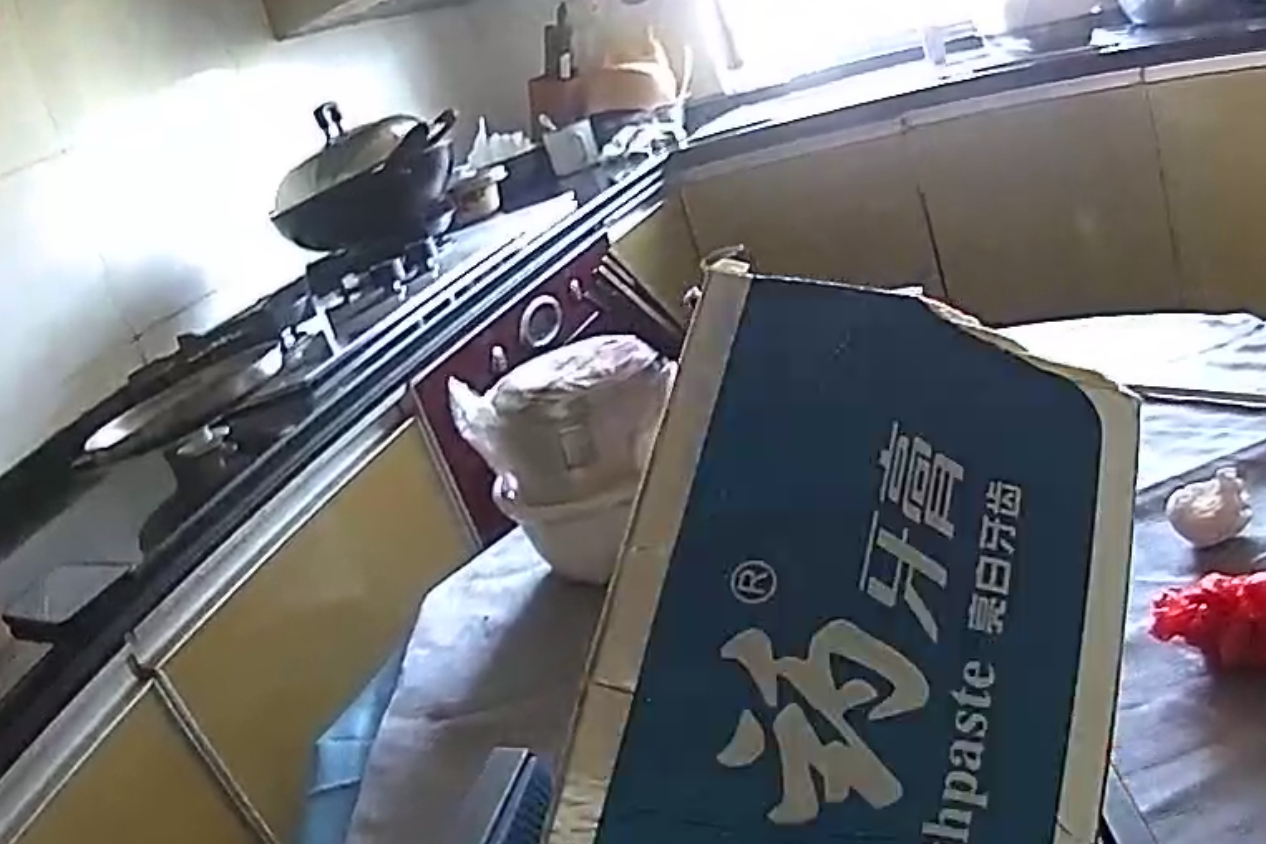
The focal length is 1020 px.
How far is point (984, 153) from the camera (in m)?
1.671
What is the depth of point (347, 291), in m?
1.287
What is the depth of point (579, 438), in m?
0.709
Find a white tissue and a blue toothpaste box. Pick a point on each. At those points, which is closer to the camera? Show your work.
White tissue: pixel (1208, 511), depth ≈ 57.2 cm
Blue toothpaste box: pixel (832, 788), depth ≈ 9.8 cm
Comparison: 9.8 < 57.2
Closer to the camera: blue toothpaste box
